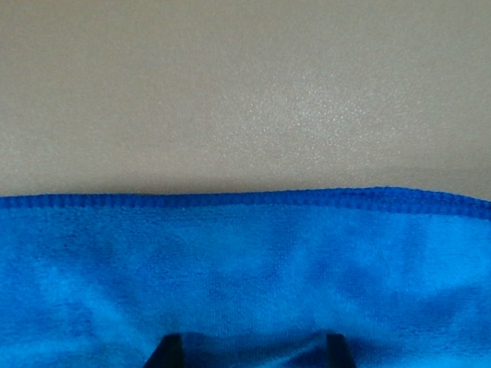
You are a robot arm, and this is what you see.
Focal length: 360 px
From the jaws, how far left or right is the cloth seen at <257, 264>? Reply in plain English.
With respect to the gripper tips, the lateral displacement of the cloth seen at <257, 264> is 0.2cm to the right.
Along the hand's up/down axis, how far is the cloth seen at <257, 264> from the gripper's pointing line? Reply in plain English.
The TCP, moving up or down in the tool frame to center on the cloth seen at <257, 264>, needs to go 4.3cm up.
